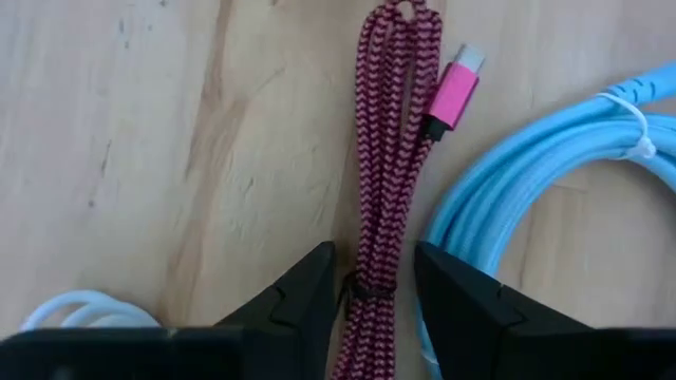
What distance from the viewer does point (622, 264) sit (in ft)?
0.400

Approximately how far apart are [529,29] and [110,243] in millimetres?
142

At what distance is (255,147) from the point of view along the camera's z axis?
0.097m

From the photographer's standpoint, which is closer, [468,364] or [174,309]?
[468,364]

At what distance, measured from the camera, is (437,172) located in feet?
0.349

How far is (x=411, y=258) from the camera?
0.105 m

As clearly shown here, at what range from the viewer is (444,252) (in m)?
0.096

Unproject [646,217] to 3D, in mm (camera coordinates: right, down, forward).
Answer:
(111, 9, 123)

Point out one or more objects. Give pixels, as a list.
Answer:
- magenta cable [382,211]

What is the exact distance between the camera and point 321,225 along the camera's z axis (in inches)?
3.96

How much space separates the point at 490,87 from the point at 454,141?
0.022 meters

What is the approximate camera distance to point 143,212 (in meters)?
0.092

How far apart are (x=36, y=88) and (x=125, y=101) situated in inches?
0.83

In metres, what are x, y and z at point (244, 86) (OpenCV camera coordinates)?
(-0.027, -0.030, 0.096)

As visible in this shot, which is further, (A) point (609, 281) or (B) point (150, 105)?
(A) point (609, 281)

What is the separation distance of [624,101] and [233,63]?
11.7 centimetres

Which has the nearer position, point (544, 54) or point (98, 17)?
point (98, 17)

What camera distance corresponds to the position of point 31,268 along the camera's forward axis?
0.087 m
